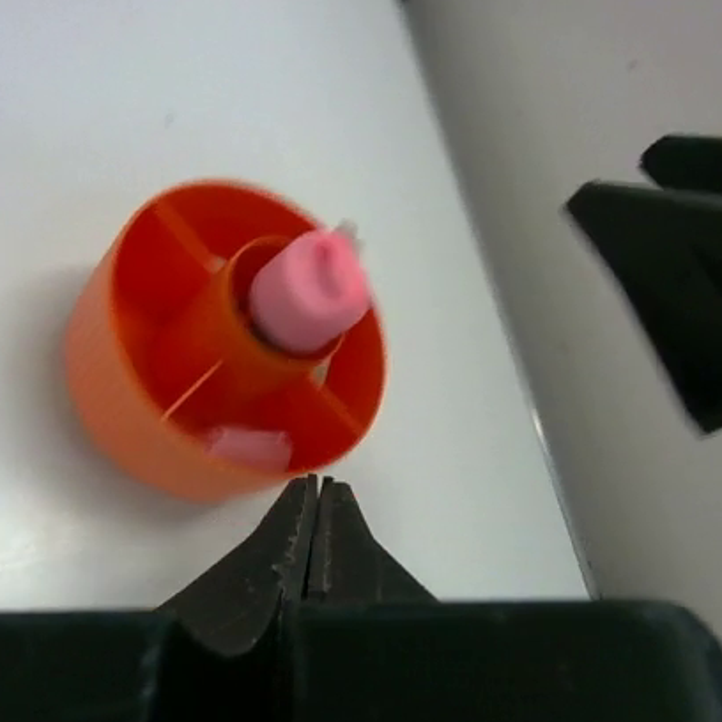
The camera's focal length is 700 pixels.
To grasp the pink cap near (312, 292), the gripper must open about 0.050 m.
Between the pink cap near (312, 292) and the orange cup near (170, 363), the one that comes first in depth is the pink cap.
